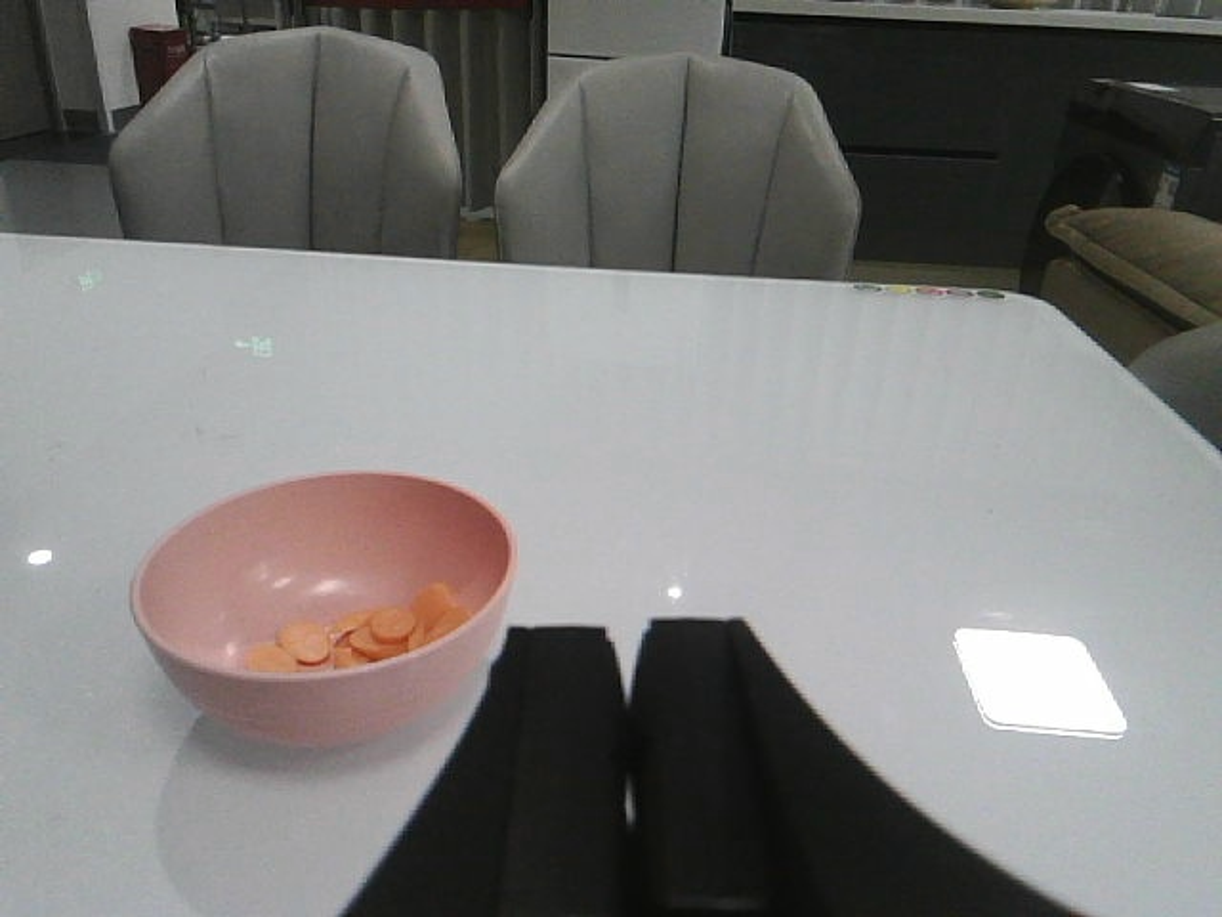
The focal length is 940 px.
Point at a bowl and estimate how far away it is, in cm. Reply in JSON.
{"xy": [319, 549], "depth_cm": 40.8}
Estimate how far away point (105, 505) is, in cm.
48.6
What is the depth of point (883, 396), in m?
0.661
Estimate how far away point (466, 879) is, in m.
0.070
